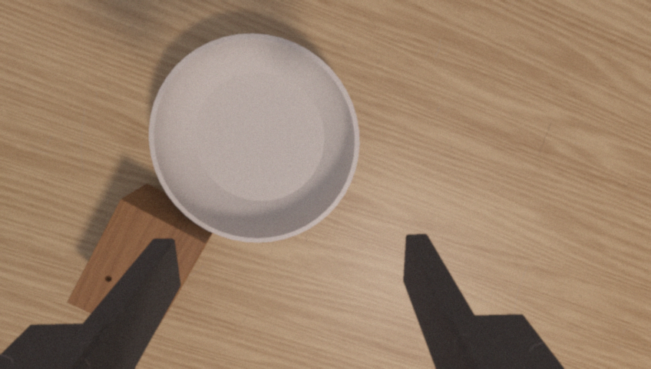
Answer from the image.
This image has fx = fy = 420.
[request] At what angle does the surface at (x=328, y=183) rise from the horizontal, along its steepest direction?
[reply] 48°
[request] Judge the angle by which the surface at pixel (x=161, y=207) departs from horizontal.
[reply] 90°
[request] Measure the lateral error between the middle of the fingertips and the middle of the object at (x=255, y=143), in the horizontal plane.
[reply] 3.9 centimeters
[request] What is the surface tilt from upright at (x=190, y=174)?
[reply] 49°
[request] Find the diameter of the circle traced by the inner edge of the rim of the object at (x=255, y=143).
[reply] 14.5 centimeters
